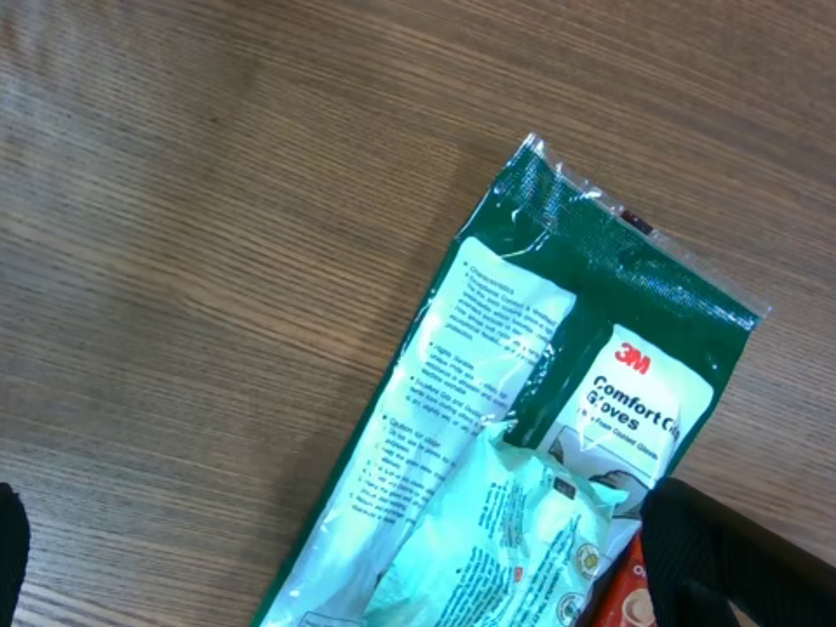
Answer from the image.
Still short of the packet @ <568, 302> after the jaws advance 6 centimetres straight ahead? yes
Tell me whether the packet @ <568, 302> is left or right of the end effector. right
